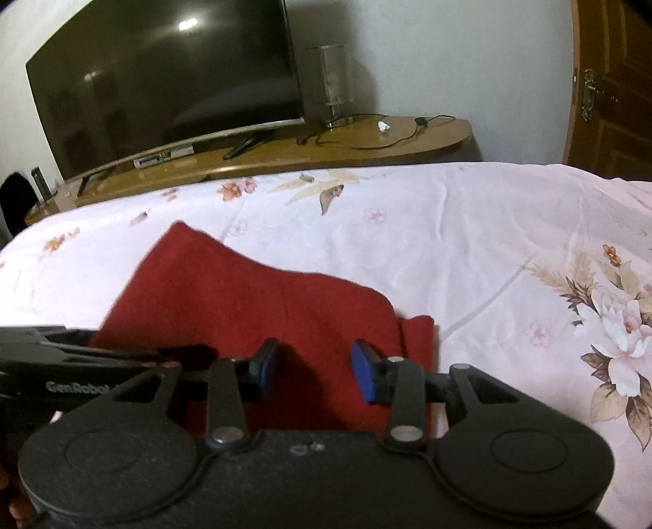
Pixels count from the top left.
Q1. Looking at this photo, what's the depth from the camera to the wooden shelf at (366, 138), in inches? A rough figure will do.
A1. Around 30 inches.

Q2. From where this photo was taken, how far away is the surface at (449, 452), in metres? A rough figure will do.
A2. Around 0.05 metres.

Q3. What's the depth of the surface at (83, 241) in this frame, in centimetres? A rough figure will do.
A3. Around 40 centimetres.

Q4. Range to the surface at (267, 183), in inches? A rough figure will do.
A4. Around 16 inches.

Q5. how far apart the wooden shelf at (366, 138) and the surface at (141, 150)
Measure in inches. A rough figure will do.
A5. Around 31 inches.

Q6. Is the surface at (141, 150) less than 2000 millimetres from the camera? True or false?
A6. True.

